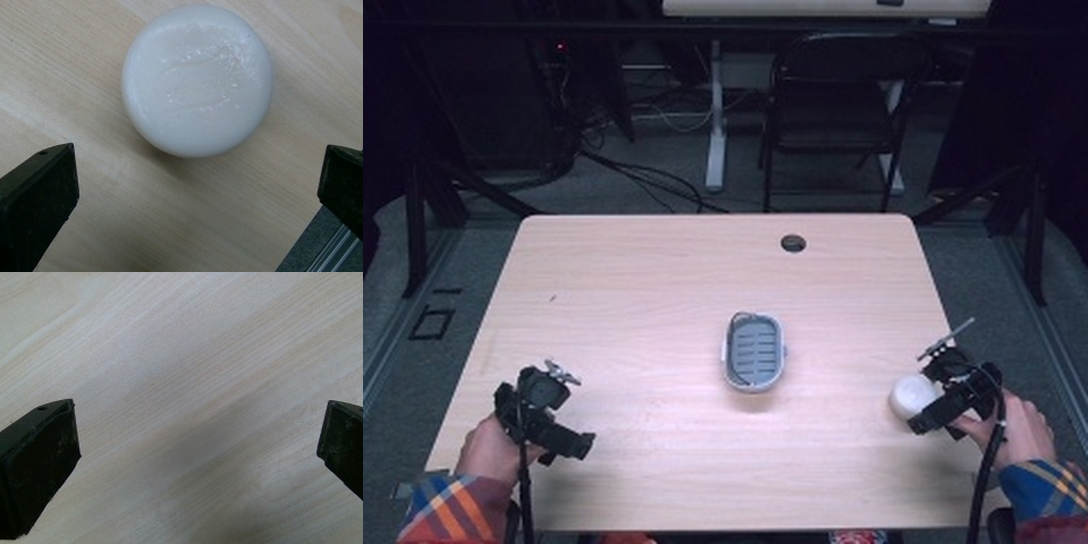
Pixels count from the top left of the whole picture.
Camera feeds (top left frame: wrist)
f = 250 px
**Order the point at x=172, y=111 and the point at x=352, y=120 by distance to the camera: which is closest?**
the point at x=172, y=111

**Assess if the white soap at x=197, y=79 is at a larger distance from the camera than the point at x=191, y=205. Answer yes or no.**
no

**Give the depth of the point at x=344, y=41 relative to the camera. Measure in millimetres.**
about 141 mm

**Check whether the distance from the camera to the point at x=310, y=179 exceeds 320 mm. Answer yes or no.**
no

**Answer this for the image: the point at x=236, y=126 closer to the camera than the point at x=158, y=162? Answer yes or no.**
yes

